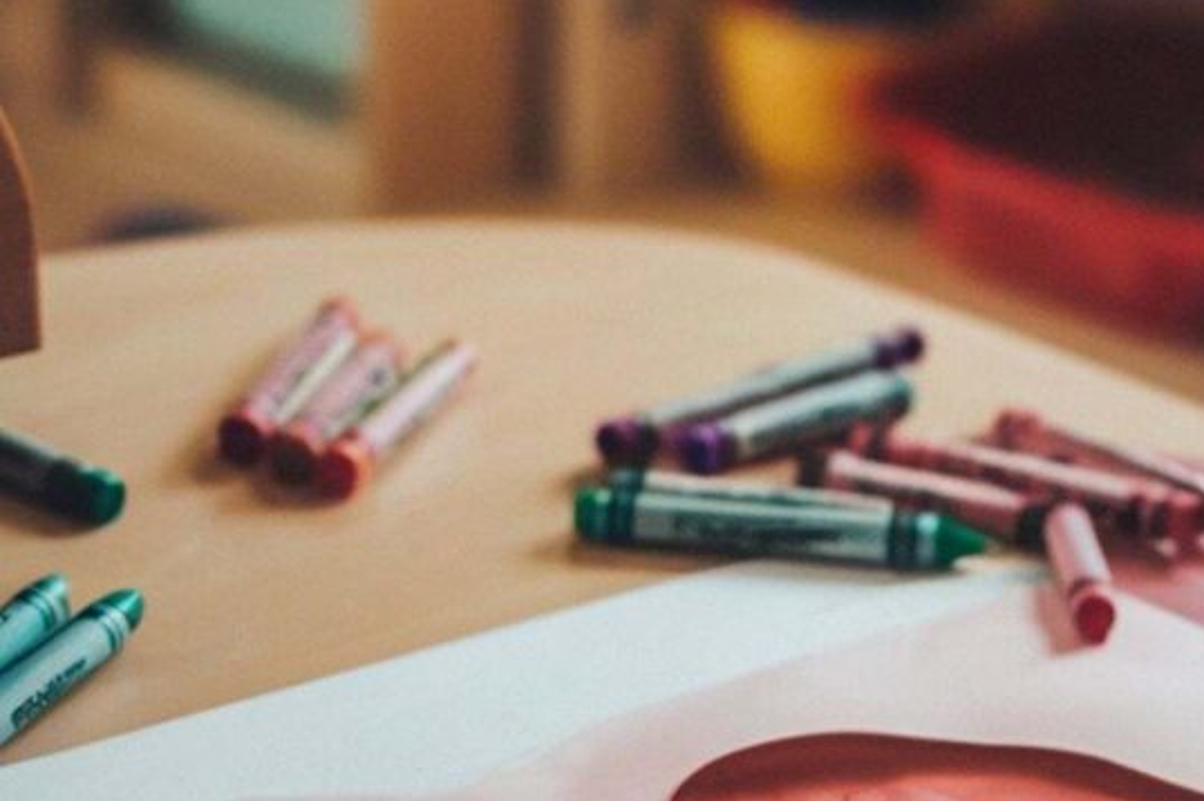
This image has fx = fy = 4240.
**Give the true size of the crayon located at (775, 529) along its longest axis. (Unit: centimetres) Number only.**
8.9

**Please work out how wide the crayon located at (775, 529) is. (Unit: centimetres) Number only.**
1.1

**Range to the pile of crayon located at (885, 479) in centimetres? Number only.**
93.6

